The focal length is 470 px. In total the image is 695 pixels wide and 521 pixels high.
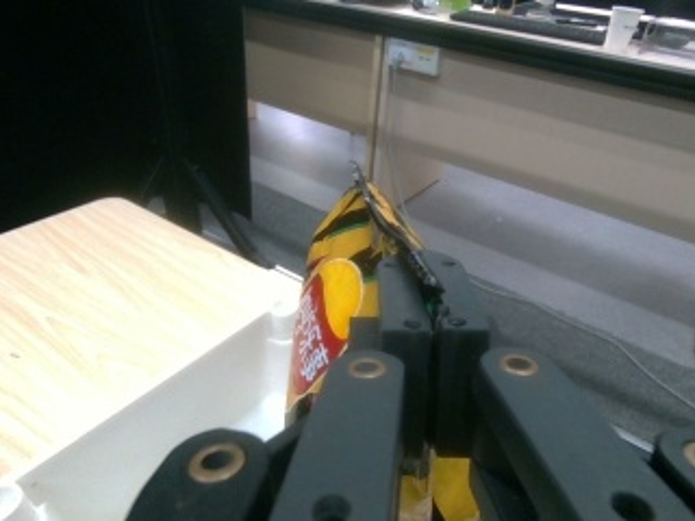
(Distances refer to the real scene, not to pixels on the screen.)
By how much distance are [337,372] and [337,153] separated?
95.88 inches

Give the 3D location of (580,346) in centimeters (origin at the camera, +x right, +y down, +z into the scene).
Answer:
(68.8, 25.3, 135.0)

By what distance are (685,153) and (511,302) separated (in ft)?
2.076

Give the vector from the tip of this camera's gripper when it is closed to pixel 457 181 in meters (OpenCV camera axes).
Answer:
(0.509, -0.384, 2.112)

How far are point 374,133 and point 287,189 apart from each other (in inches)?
22.39

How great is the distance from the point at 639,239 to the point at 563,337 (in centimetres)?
79.7

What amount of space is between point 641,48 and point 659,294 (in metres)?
0.832

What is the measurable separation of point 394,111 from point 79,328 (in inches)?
53.66

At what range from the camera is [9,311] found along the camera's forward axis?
42.4 cm

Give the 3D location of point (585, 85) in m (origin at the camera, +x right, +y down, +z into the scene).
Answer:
(0.627, -0.461, 1.205)

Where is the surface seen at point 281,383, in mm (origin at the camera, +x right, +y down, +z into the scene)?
(-48, 89, 347)

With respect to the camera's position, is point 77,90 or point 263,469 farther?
point 77,90

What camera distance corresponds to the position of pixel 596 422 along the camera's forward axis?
0.058 m

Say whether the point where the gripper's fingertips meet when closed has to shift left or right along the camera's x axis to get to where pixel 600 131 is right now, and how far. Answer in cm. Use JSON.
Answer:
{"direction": "right", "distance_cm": 66.8}

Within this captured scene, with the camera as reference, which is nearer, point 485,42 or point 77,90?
point 485,42

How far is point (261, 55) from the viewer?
1.826m

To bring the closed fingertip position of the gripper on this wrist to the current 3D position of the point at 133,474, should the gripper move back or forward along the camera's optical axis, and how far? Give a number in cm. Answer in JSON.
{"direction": "forward", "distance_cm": 15.8}

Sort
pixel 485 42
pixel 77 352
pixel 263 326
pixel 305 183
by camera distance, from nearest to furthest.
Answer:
pixel 263 326 < pixel 77 352 < pixel 485 42 < pixel 305 183

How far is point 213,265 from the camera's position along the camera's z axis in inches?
19.48

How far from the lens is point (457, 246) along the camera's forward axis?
1755 millimetres

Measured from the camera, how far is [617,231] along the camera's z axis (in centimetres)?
191.7

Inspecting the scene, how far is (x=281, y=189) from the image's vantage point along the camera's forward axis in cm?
207.1

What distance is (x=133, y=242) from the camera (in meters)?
0.522

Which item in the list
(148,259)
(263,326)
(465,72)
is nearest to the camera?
(263,326)

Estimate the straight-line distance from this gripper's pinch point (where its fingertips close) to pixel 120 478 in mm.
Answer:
234

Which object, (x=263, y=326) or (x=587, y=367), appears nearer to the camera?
(x=263, y=326)

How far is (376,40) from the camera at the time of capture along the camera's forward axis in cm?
148.4
